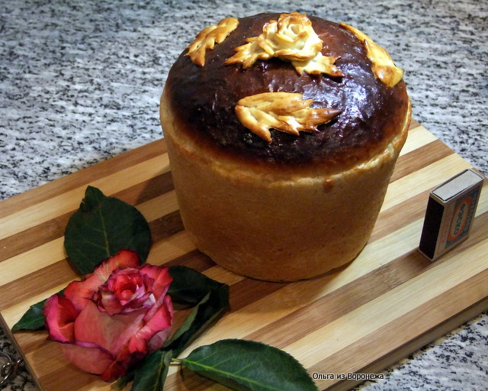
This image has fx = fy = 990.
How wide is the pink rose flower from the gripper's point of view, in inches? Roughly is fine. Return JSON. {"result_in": 3}
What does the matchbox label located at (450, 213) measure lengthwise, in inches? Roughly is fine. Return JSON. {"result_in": 2}
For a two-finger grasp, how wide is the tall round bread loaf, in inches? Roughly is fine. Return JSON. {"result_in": 6}
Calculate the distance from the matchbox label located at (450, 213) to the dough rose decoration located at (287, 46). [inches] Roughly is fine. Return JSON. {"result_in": 5}
